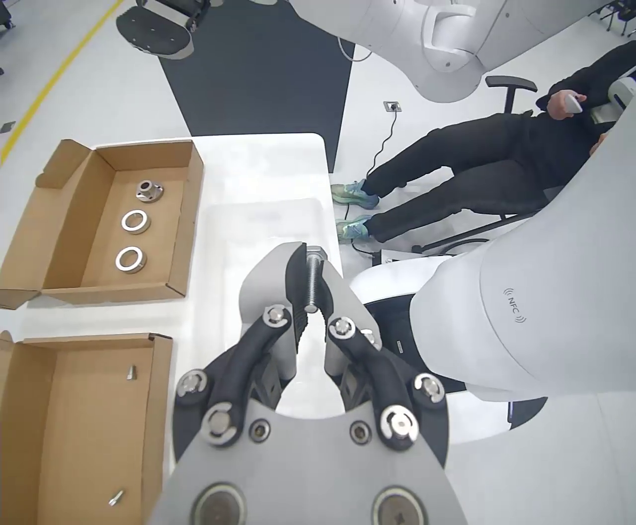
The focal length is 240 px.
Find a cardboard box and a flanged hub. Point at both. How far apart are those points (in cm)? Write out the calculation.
Cardboard box: at (74, 422), depth ≈ 33.5 cm
Flanged hub: at (147, 192), depth ≈ 48.2 cm
Gap in the image plane ≈ 39.9 cm
Depth gap = 48.2 − 33.5 = 14.7 cm
Distance = √(gap in the image plane² + depth gap²) = √(39.9² + 14.7²) = 42.5 cm
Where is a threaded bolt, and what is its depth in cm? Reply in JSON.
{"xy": [313, 285], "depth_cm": 12.4}
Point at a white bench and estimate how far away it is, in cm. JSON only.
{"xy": [259, 164], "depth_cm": 54.9}
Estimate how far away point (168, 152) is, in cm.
49.5
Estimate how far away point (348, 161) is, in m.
1.556
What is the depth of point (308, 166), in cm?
55.4
